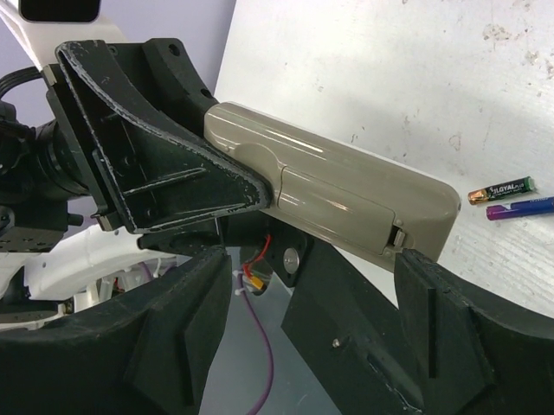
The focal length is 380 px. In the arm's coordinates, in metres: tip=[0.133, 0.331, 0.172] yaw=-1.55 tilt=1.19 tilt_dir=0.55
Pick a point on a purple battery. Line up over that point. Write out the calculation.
Purple battery: pixel (545, 205)
Going straight down, the gripper lands at: (365, 250)
Error right in the image ≈ 0.028 m
Error up in the image ≈ 0.024 m
Image right, in the arm's axes = (cos(yaw), sin(yaw)) = (cos(-1.55), sin(-1.55)) = (0.021, -1.000)
Image up, in the arm's axes = (-sin(yaw), cos(yaw)) = (1.000, 0.021)
Move = error right · image right + error up · image up = 0.028 · (0.021, -1.000) + 0.024 · (1.000, 0.021) = (0.025, -0.027) m
New position = tip + move = (0.133, 0.331) + (0.025, -0.027) = (0.158, 0.304) m
Distance to move = √(0.025² + (-0.027)²) = 0.037 m
Lined up before the move (within 0.02 m)? 0.037 ≥ 0.02, so no
